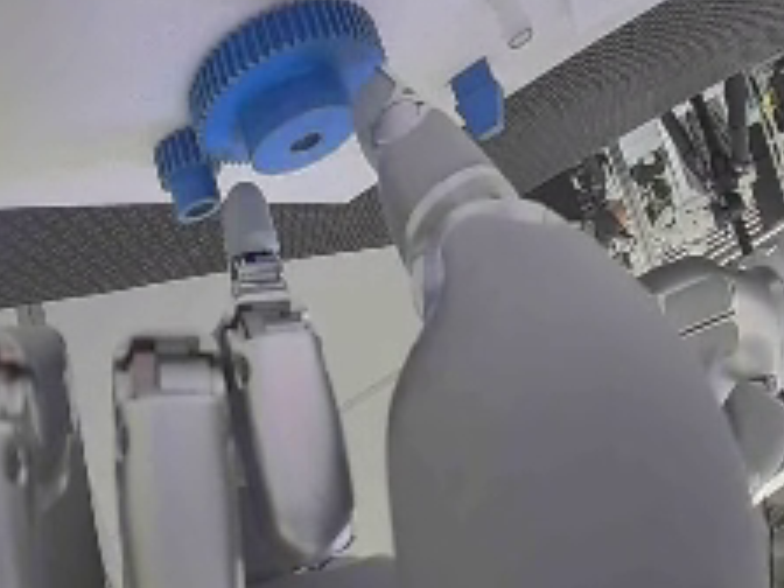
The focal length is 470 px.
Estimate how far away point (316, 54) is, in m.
0.122
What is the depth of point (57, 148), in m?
0.121
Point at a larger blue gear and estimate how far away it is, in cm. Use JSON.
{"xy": [278, 92], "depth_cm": 12.6}
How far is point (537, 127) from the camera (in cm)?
34.7
